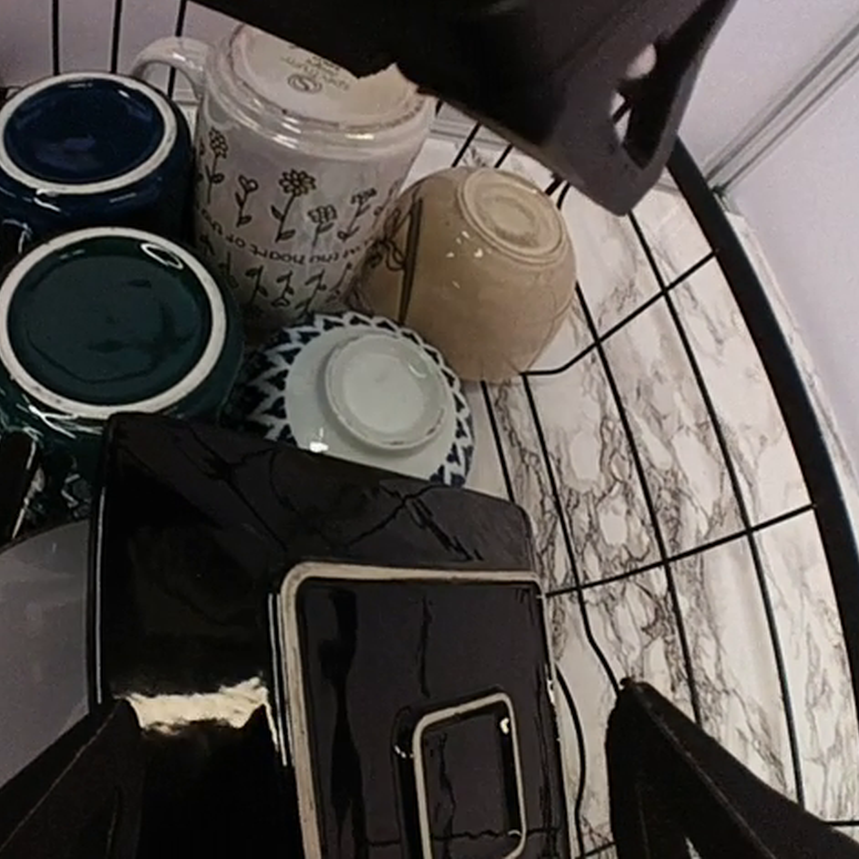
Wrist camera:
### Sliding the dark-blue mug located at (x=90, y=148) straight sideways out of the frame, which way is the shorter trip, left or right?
Left.

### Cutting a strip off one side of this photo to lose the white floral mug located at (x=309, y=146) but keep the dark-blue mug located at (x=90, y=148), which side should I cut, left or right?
Right.

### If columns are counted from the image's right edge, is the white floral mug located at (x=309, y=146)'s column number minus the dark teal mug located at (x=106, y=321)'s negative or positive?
Negative.

